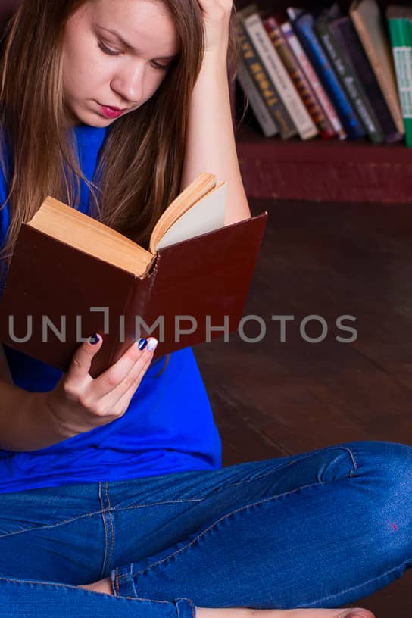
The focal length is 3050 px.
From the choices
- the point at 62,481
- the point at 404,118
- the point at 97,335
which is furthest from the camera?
the point at 404,118

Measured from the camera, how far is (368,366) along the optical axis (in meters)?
5.20

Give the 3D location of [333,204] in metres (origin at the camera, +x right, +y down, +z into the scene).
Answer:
(0.30, -0.24, 7.10)

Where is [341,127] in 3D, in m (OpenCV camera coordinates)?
(0.32, -0.43, 7.15)

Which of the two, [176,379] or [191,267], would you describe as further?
[176,379]

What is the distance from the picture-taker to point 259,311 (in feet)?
18.8

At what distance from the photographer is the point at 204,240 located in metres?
2.80

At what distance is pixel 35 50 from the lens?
3.16m

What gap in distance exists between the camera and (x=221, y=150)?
10.9ft

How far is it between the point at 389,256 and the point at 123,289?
3693 millimetres

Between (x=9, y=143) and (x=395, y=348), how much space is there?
2.19 meters

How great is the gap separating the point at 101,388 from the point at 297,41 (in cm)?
430

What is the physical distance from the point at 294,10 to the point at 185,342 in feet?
13.8

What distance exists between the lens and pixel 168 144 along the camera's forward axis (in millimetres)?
3352

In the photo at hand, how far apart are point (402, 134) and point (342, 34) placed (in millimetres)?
275

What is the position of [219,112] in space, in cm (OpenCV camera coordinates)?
(1, -21, 332)

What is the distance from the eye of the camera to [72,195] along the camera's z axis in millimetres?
3297

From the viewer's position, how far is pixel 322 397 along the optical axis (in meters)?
4.92

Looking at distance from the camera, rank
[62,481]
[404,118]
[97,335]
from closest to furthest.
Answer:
[97,335], [62,481], [404,118]

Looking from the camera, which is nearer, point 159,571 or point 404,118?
point 159,571

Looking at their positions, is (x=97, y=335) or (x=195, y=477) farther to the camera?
(x=195, y=477)

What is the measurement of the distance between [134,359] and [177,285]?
83mm

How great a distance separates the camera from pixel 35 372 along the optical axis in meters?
3.36
